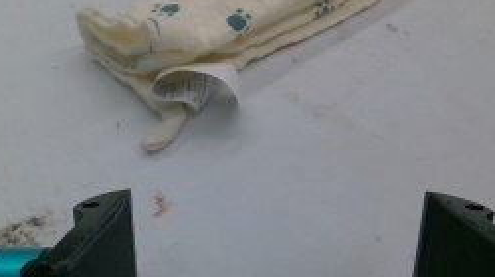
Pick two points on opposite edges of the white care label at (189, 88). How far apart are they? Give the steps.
Physical size ≈ 3.8 cm
Opposite edges: (155, 94), (235, 81)
Size in pixels = √((235 − 155)² + (94 − 81)²) = 81 px
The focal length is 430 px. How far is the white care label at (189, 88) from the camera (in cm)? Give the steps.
Depth = focal length × physical size / size in pixels = 430 × 3.8 / 81 = 20.2 cm
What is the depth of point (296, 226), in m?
0.17
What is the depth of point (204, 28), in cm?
20.6
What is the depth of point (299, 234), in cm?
16.3
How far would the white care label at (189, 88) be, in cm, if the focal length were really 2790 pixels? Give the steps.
Depth = focal length × physical size / size in pixels = 2790 × 3.8 / 81 = 130.9 cm
